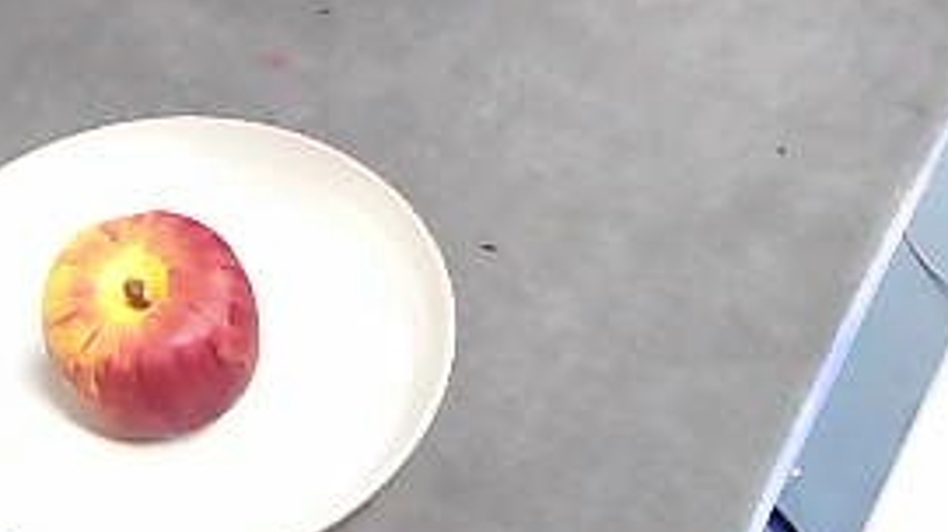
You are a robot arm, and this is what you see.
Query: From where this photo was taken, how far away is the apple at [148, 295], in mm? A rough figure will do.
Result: 502
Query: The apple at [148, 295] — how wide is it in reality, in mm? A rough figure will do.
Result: 69
